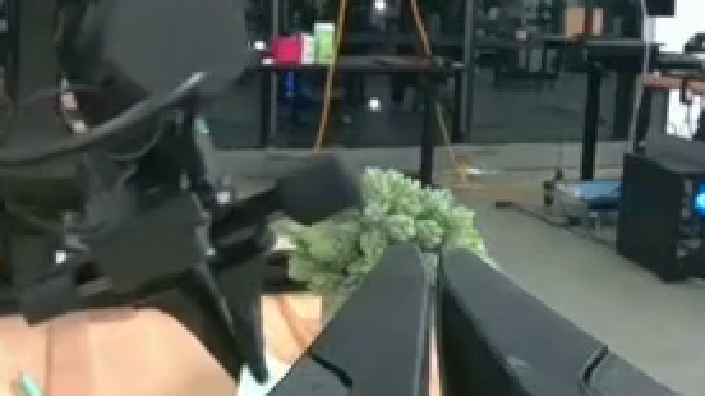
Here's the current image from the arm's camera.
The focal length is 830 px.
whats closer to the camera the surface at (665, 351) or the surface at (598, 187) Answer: The surface at (665, 351).
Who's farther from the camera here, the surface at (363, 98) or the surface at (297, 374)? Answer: The surface at (363, 98).
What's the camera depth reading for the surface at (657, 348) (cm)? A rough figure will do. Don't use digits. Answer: Two hundred seventy-nine centimetres.
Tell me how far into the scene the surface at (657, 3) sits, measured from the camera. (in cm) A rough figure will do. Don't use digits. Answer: Four hundred three centimetres.
